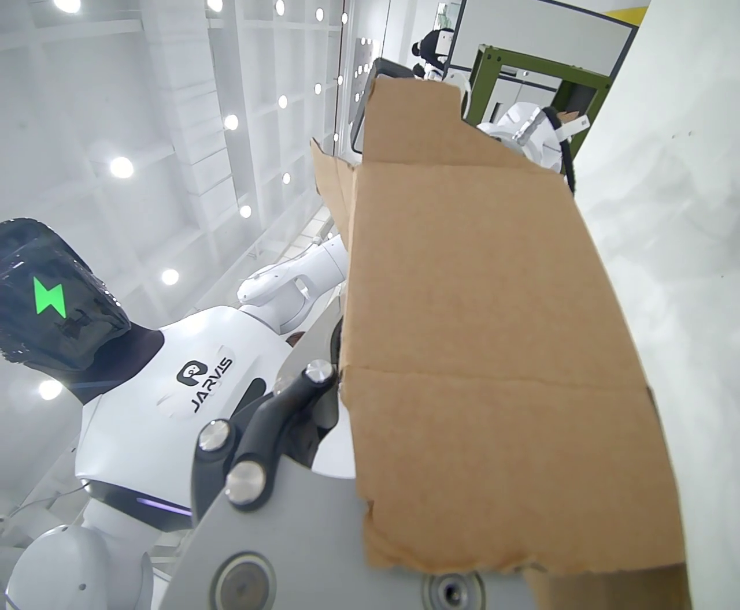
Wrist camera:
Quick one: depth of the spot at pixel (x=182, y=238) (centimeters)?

Around 458.9 cm

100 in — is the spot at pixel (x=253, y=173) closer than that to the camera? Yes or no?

No

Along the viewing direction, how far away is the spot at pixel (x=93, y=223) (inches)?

Around 137.9 in

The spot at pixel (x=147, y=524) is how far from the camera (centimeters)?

Around 29.6 cm

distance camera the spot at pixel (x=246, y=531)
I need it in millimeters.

Around 50 mm

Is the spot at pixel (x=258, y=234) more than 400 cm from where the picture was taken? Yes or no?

Yes

